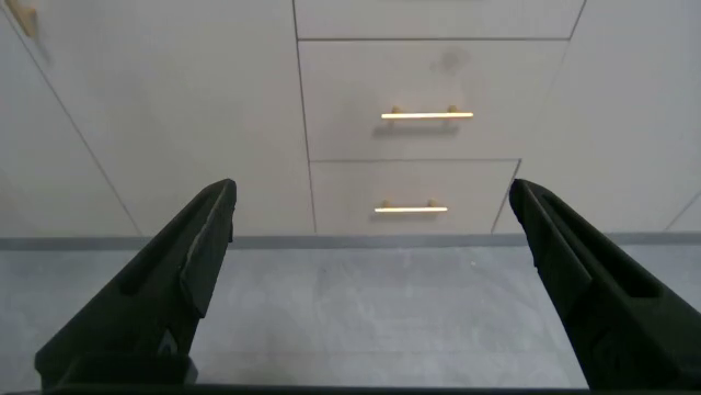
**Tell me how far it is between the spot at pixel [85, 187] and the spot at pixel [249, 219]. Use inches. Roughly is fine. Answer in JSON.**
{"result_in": 13}

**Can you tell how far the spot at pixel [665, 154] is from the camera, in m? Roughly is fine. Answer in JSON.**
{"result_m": 0.74}

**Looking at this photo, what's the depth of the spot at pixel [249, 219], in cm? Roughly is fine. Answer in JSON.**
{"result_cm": 83}

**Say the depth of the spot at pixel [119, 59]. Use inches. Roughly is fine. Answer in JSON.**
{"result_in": 22}

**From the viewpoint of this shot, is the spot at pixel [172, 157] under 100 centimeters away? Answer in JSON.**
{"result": true}

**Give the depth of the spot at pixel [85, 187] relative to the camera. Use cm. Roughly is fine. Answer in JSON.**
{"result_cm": 75}

